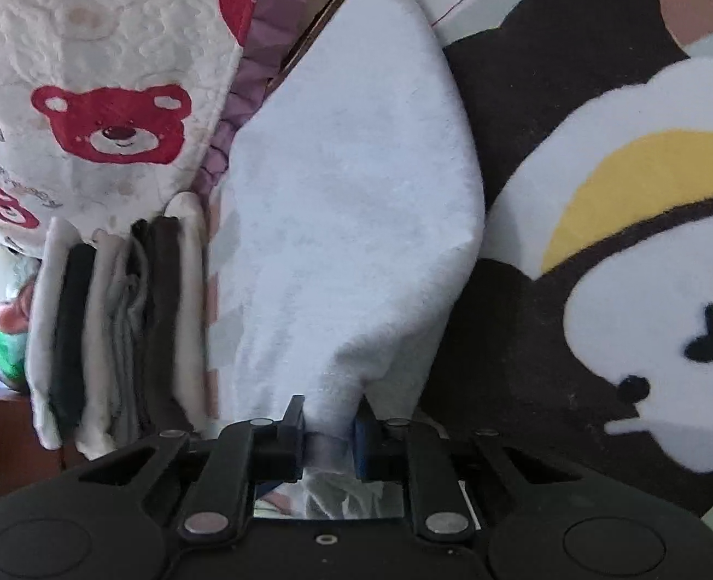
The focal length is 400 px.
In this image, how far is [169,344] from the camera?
0.514m

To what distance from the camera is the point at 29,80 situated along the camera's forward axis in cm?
33.9

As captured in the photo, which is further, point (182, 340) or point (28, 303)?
point (28, 303)

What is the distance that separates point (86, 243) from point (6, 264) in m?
0.916

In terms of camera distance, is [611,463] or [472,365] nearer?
[611,463]

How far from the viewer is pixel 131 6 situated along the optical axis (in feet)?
0.958

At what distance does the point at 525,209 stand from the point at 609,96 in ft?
0.205

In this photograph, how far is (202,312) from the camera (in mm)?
566

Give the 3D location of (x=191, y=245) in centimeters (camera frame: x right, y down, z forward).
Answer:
(-24.6, -6.9, 57.6)

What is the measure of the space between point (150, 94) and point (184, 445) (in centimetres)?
50.5

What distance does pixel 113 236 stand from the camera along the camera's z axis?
522mm

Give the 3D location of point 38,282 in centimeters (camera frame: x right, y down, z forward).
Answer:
(-45.1, -1.9, 45.1)

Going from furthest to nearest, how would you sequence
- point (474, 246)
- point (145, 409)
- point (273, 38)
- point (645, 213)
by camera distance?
point (145, 409) → point (273, 38) → point (474, 246) → point (645, 213)

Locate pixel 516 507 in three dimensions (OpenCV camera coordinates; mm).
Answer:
(28, 36, 58)

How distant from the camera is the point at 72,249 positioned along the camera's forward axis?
479 millimetres

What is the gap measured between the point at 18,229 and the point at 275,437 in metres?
1.084

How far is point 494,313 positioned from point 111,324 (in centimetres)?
50.3

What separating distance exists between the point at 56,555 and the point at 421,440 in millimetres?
77

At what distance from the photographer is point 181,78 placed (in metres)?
0.415

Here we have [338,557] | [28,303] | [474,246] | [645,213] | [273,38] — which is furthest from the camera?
[28,303]

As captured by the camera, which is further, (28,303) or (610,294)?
(28,303)

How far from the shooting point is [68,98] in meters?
0.393

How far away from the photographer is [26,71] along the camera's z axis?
0.324 metres
